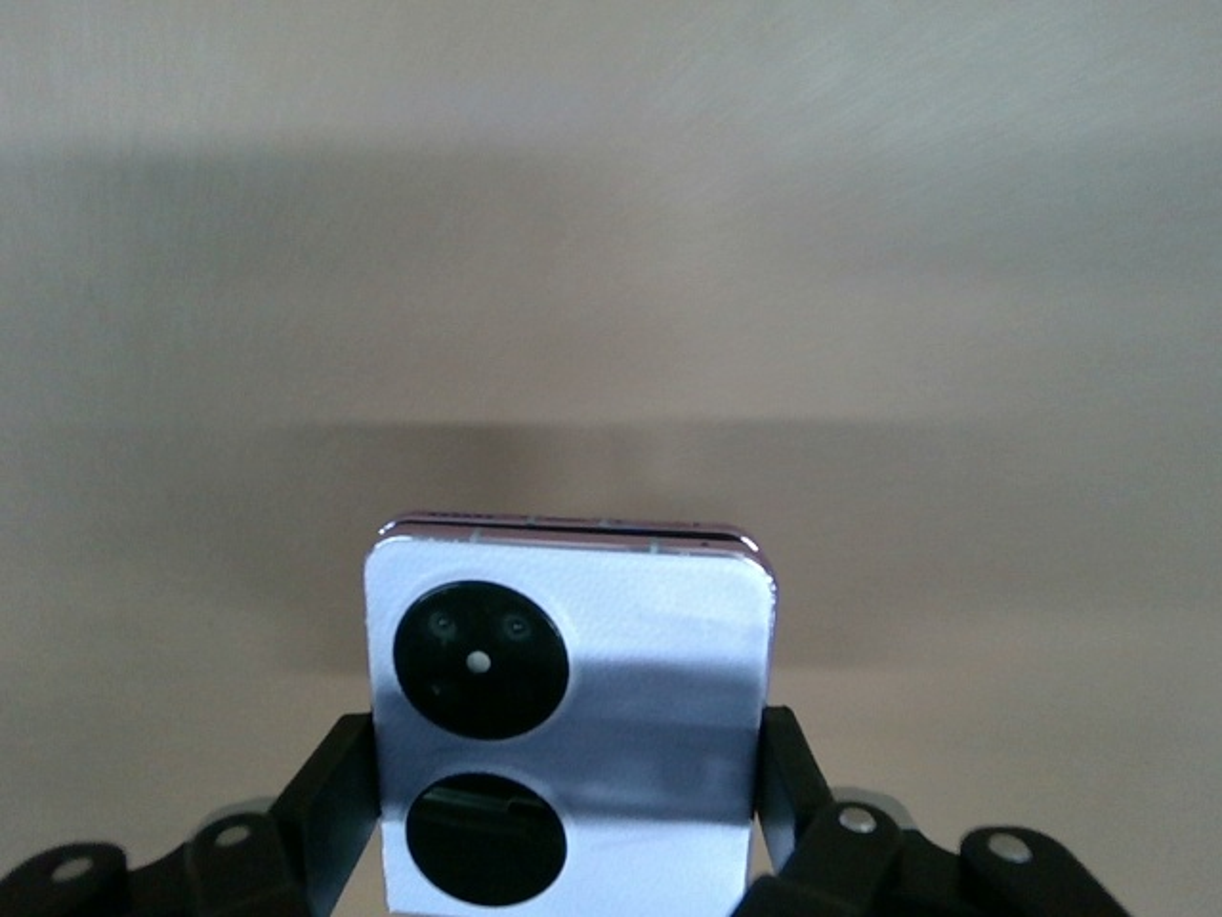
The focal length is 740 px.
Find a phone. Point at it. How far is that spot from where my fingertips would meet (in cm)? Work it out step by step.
Where the fingertips would meet: pixel (567, 730), depth ≈ 16.4 cm
Phone: pixel (569, 667), depth ≈ 13.7 cm
Forward = object depth − fingertip depth = 13.7 − 16.4 = -2.7 cm
Right of the fingertips ≈ 0.2 cm
Down from the fingertips ≈ -2.2 cm
Total distance = √(forward² + right² + down²) = √((-2.7)² + 0.2² + (-2.2)²) = 3.5 cm
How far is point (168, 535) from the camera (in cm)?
23.5
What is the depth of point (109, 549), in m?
0.237
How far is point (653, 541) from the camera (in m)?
0.136
